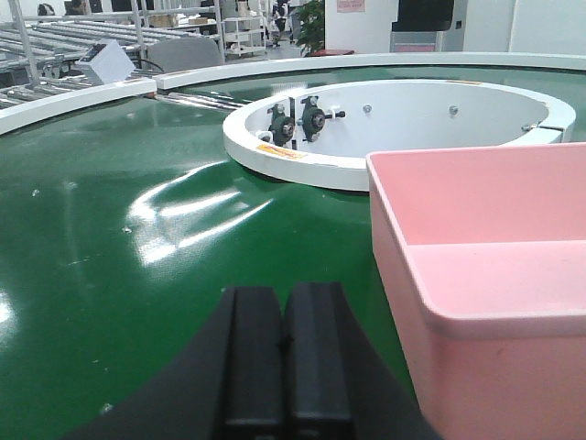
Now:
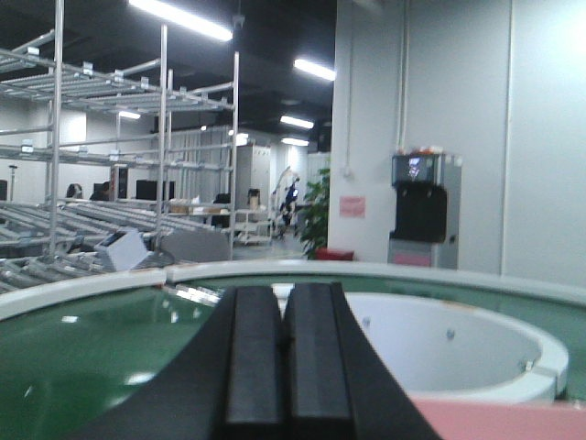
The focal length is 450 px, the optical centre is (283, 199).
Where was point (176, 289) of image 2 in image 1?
[169, 96]
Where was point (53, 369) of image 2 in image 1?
[59, 173]
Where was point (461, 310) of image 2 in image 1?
[466, 84]
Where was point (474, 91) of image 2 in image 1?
out of view
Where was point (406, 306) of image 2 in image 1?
[409, 88]
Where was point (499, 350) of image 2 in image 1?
[503, 119]
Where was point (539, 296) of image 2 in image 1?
[548, 67]
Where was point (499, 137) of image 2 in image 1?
out of view
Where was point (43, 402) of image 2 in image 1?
[54, 200]
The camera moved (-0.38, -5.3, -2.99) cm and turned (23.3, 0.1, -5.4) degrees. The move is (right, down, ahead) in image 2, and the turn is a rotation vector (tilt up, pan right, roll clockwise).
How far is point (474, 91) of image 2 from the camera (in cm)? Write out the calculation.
In image 1: out of view, so can't triangulate
Depth by eye ≈ 340.8 cm
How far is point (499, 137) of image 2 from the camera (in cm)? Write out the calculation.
In image 1: out of view, so can't triangulate
Depth by eye ≈ 329.9 cm
